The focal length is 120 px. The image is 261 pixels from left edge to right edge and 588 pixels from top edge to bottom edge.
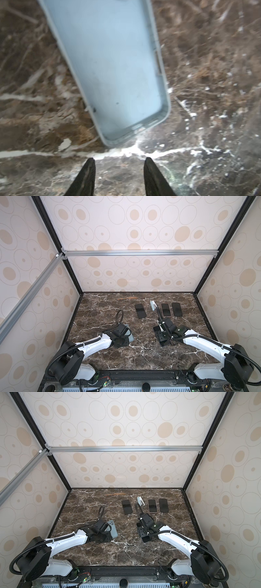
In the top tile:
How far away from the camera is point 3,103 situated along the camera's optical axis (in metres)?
0.07

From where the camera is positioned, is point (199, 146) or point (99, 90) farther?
point (199, 146)

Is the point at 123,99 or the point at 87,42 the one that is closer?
the point at 87,42

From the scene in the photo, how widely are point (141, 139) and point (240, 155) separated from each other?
19.9 centimetres

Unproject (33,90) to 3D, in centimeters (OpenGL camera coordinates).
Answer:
(-7.3, 0.5, -8.0)

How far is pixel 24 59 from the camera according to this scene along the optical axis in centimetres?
7.5

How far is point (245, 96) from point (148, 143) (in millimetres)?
163

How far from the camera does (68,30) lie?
8.3cm

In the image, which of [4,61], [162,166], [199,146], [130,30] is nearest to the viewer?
[4,61]

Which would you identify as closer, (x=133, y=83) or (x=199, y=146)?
(x=133, y=83)

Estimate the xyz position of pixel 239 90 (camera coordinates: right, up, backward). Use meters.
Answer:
(0.151, 0.009, -0.179)

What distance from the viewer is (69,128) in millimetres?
95

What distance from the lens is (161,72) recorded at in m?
0.12

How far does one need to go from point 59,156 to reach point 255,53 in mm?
268

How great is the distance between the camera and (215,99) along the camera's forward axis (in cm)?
16.2

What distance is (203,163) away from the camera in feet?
0.58

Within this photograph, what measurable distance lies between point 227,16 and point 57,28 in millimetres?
180

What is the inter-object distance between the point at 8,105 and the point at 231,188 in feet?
1.09

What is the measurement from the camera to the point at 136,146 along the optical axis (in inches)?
4.97

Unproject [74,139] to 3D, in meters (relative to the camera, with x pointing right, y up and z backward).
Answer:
(-0.050, -0.034, -0.098)

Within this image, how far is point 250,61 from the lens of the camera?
177 millimetres

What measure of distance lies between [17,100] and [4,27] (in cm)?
4.6

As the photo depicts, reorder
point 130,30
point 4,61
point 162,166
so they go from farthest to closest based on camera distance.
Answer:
1. point 162,166
2. point 130,30
3. point 4,61
